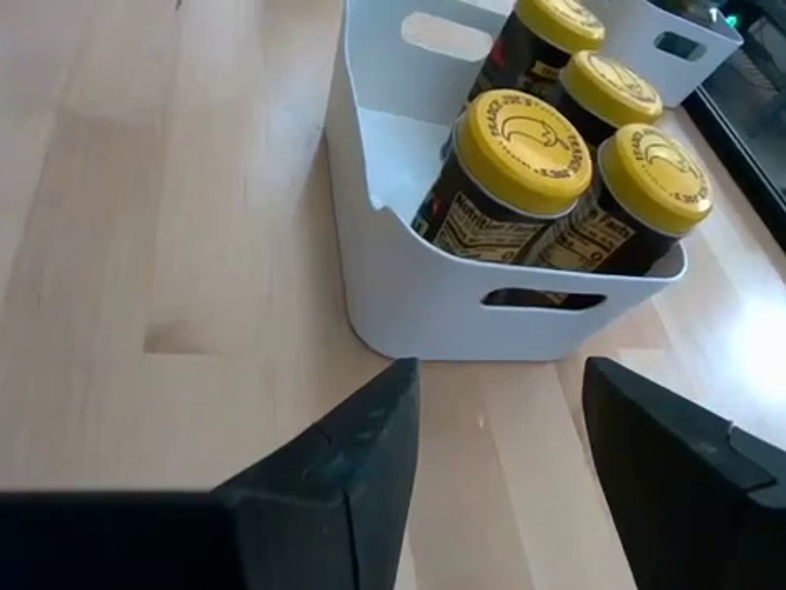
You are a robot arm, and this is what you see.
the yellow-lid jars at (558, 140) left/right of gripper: right
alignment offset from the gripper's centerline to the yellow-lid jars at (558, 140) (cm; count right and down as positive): (2.7, -4.1)
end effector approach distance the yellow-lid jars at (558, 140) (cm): 9.9
